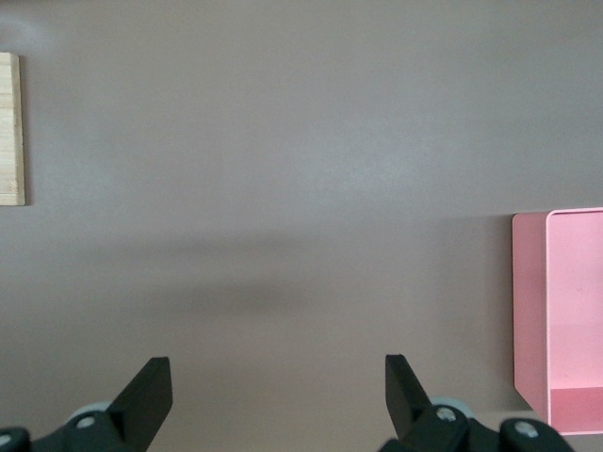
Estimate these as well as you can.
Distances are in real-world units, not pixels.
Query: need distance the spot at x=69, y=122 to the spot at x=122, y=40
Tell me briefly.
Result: Looks like 0.156 meters.
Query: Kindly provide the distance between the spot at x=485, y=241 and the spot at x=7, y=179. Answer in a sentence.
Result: I'd say 0.763 meters.
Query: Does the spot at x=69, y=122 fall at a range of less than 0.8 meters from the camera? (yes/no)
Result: yes
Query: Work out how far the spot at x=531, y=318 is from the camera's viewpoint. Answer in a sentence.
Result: Its depth is about 0.540 meters.
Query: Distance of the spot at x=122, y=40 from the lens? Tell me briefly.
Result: Roughly 0.573 meters from the viewpoint.
